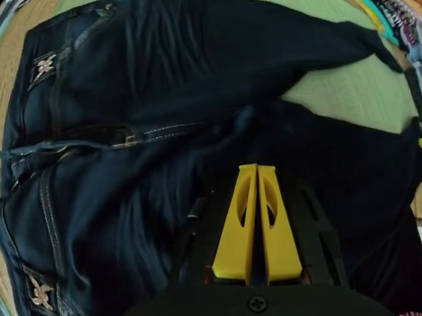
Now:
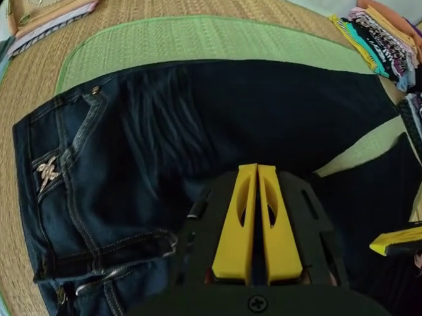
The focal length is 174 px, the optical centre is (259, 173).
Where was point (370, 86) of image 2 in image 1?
[375, 43]
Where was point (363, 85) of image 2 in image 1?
[365, 39]
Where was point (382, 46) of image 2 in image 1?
[391, 11]
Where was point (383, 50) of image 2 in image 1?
[393, 15]
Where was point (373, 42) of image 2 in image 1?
[383, 7]
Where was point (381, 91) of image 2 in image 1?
[387, 52]
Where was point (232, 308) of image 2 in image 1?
on the gripper
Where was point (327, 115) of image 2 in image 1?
[315, 45]
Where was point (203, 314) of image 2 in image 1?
on the gripper
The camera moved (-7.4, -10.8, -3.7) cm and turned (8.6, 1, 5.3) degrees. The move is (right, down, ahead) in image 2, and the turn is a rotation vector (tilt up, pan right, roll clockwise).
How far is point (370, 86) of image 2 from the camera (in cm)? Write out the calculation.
Same point in image 1: (375, 43)
Lens distortion: too large to triangulate
Estimated depth: about 61.7 cm
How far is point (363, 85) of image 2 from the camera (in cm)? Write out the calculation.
Same point in image 1: (365, 39)
Lens distortion: too large to triangulate
Estimated depth: about 58.0 cm
